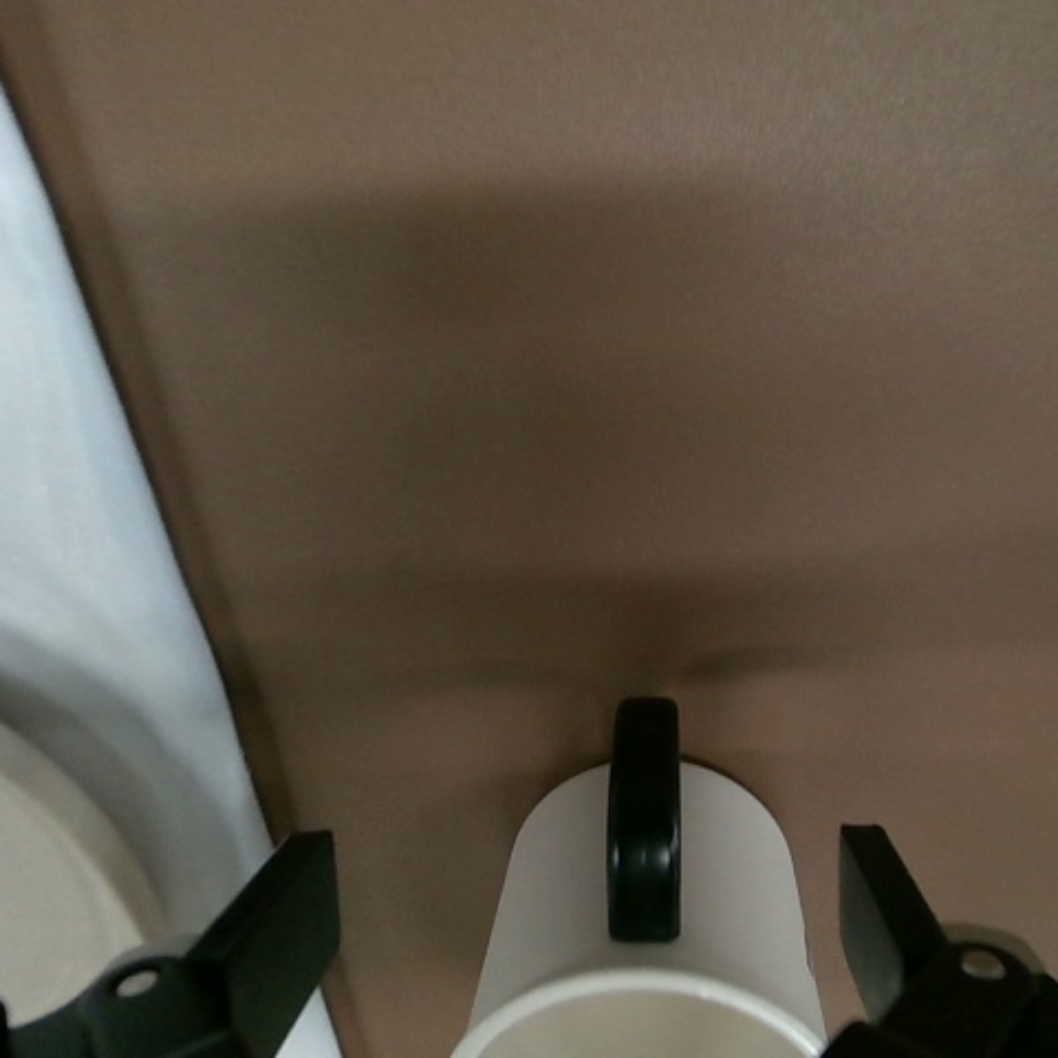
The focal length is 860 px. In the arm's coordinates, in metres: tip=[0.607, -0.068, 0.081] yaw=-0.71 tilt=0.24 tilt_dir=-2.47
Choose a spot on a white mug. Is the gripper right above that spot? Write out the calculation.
White mug: pixel (644, 909)
Spot straight below the gripper: (617, 639)
Gap right in the image ≈ 0.010 m
Gap up in the image ≈ -0.032 m
Image right, in the arm's axes = (cos(yaw), sin(yaw)) = (cos(-0.71), sin(-0.71)) = (0.758, -0.652)
Image up, in the arm's axes = (-sin(yaw), cos(yaw)) = (0.652, 0.758)
Move = gap right × image right + gap up × image up = 0.010 × (0.758, -0.652) + (-0.032) × (0.652, 0.758) = (-0.013, -0.031) m
Goal = tip + move = (0.607, -0.068) + (-0.013, -0.031) = (0.594, -0.099) m
Length of the move = √((-0.013)² + (-0.031)²) = 0.034 m
Lined up (within 0.02 m)? 0.034 ≥ 0.02, so no
